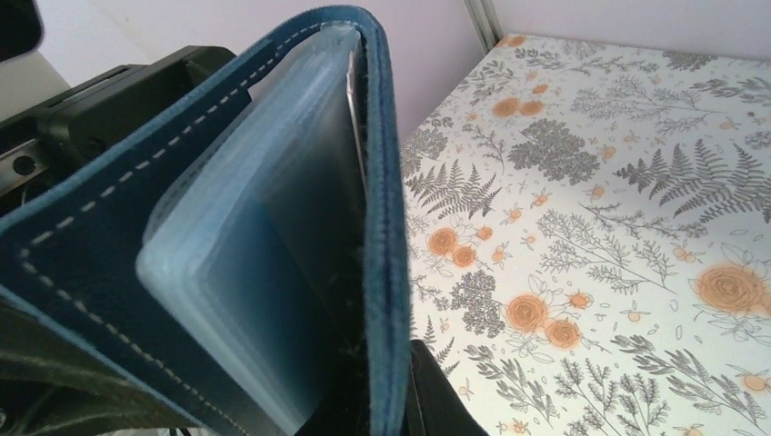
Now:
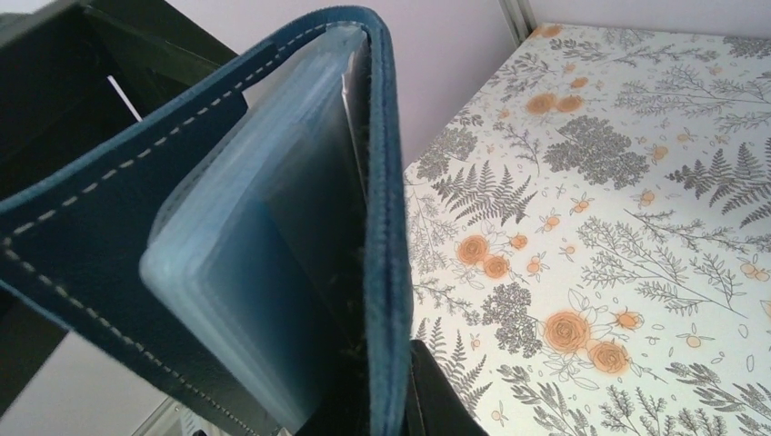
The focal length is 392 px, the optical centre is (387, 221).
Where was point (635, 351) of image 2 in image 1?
[585, 327]
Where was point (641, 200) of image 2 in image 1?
[592, 194]
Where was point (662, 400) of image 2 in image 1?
[607, 368]
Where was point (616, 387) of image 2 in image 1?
[569, 359]
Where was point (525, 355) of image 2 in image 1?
[490, 335]
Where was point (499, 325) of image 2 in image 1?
[466, 309]
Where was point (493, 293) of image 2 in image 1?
[461, 281]
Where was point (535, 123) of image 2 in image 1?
[501, 125]
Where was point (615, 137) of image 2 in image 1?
[571, 138]
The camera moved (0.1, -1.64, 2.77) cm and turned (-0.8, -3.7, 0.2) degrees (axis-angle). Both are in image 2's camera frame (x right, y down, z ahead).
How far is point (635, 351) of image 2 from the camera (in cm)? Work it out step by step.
Same point in image 1: (585, 327)
Lens distortion: small
Without the rotation = (585, 327) rotated by (0.8, 3.7, -0.2) degrees = (617, 324)
Parallax in y = 324 - 351 = -27 px
Pixels from centre = 324 - 221 = 103 px
Depth = (focal length * move down - pixels from centre * move ahead) / parallax = (392 * (-1.64) - 103 * 2.77) / (-27) = (-642.88 - 285.31) / (-27) = -928.19 / (-27) = 34.4 cm
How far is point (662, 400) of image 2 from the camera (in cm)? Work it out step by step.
Same point in image 1: (607, 368)
Lens distortion: small
Without the rotation = (607, 368) rotated by (0.8, 3.7, -0.2) degrees = (641, 367)
Parallax in y = 367 - 400 = -33 px
Pixels from centre = 367 - 221 = 146 px
Depth = (focal length * move down - pixels from centre * move ahead) / parallax = (392 * (-1.64) - 146 * 2.77) / (-33) = (-642.88 - 404.42) / (-33) = -1047.3 / (-33) = 31.7 cm
